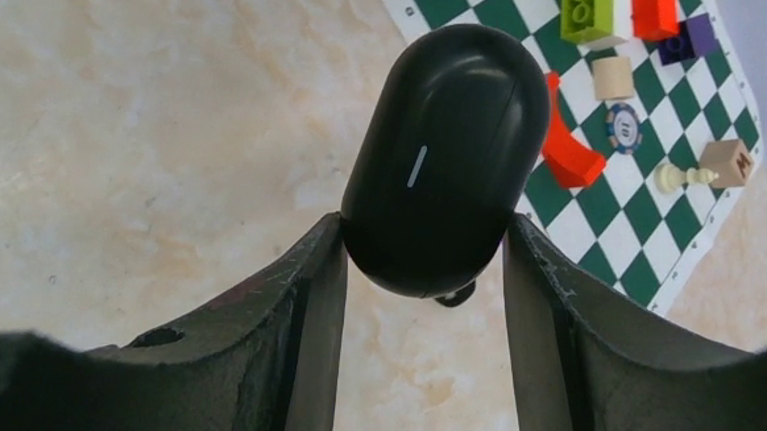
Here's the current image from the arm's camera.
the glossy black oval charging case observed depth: 4.9 in.
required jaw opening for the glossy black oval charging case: 1.5 in.
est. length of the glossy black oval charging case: 2.6 in.
